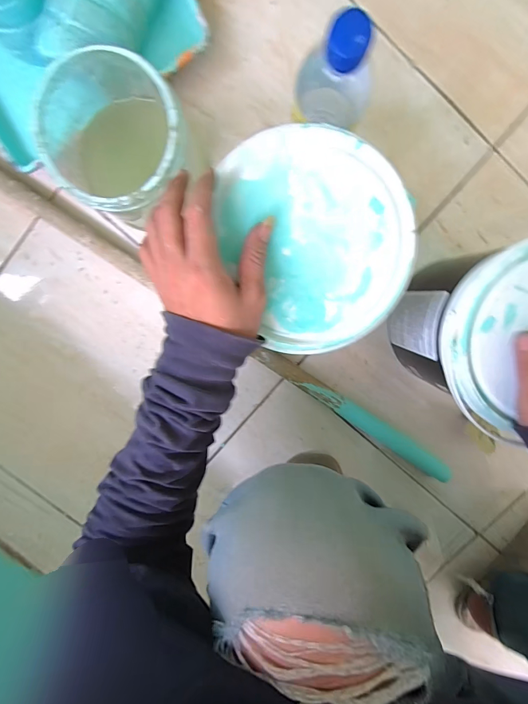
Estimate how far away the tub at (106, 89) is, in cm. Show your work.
Edges: (110, 46), (110, 213)
Real size ≈ 18.2 cm
Size in pixels = 213 - 46 = 167 px
Focal length ≈ 340 px
Distance from the camera = focal length × real size / size in pixels = 340 × 18.2 / 167 = 37.1 cm
